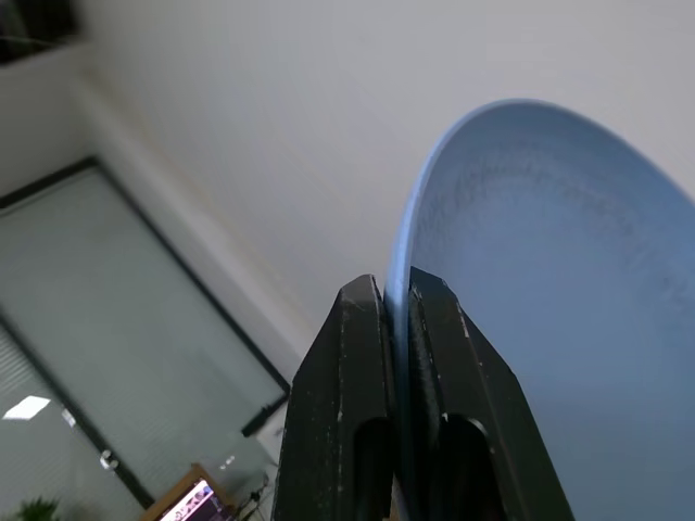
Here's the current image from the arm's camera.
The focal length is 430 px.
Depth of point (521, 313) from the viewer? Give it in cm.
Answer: 14.1 cm from the camera.
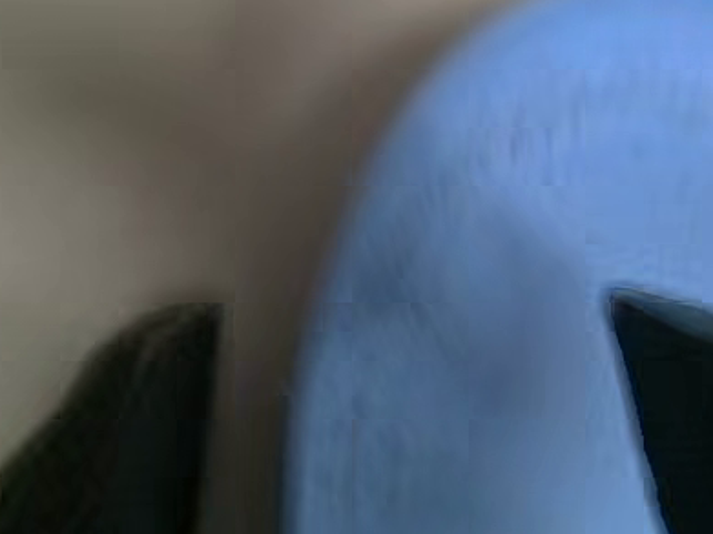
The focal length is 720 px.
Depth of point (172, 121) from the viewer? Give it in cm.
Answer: 10.7 cm from the camera.
